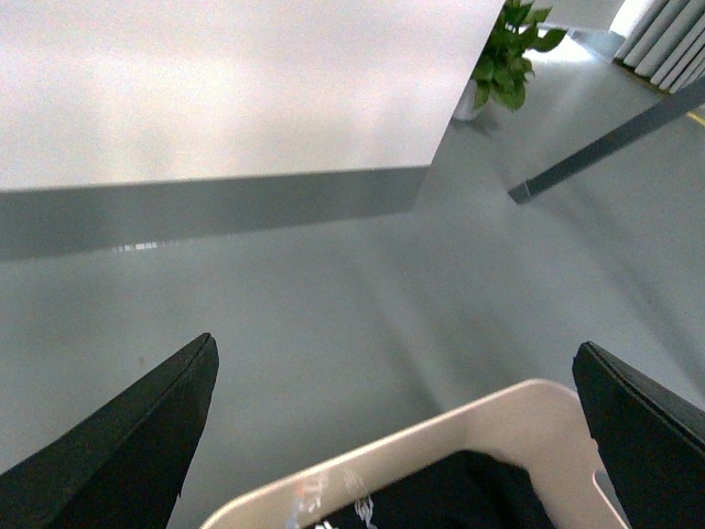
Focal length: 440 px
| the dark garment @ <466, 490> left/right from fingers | 10.0 centimetres right |
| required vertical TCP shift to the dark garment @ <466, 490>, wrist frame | 32.7 centimetres down |
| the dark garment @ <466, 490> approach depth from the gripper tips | 18.0 centimetres |
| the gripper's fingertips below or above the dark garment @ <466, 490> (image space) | above |
